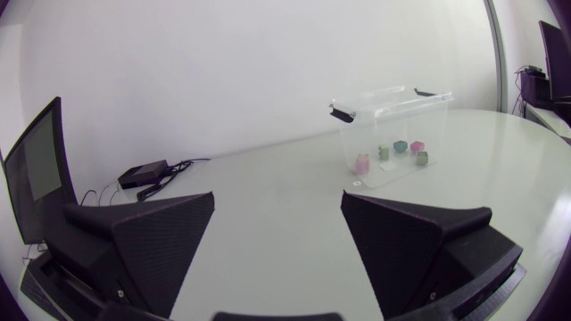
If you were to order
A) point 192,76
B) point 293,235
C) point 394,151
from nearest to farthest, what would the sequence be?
point 293,235, point 394,151, point 192,76

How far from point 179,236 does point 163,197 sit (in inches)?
24.23

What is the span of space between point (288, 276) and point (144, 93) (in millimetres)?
859

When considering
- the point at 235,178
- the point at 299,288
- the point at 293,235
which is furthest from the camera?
the point at 235,178

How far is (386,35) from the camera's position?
65.1cm

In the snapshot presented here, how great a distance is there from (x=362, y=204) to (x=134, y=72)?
0.961 m

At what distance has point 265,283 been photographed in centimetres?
24.6

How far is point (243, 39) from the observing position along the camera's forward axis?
2.186ft

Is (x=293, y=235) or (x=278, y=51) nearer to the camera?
(x=293, y=235)

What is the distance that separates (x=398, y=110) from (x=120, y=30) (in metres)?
1.090

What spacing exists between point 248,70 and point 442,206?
28.21 inches

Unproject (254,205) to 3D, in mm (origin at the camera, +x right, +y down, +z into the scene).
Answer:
(-51, 137, 446)

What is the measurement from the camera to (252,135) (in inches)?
31.03

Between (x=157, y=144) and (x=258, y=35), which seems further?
(x=157, y=144)

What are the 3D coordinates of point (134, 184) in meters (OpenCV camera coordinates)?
(-0.604, 0.164, 0.691)

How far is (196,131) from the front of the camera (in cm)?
78.0

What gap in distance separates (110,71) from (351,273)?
3.717 ft

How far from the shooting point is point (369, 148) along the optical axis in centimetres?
37.1

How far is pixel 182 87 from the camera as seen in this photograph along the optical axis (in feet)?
2.361

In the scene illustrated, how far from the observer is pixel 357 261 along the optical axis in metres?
0.244

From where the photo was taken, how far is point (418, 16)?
1.992ft

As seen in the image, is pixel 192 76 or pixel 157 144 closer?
pixel 192 76

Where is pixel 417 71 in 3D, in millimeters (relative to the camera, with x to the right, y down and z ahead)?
(626, -328, 697)
